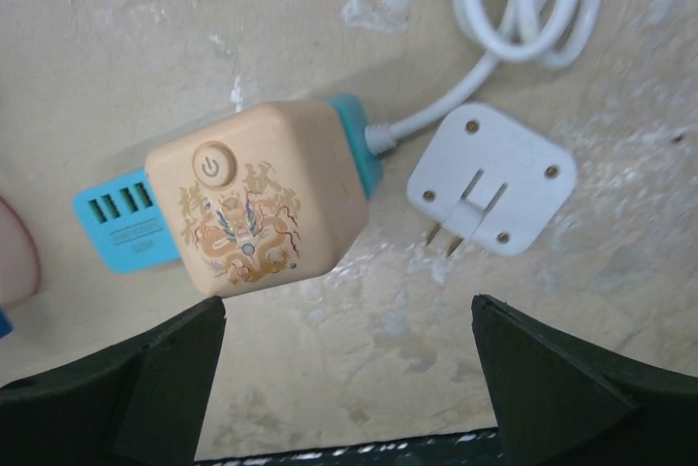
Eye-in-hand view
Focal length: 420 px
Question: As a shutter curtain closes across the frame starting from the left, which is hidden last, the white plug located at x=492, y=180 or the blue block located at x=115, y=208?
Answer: The white plug

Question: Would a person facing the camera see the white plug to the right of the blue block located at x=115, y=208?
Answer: No

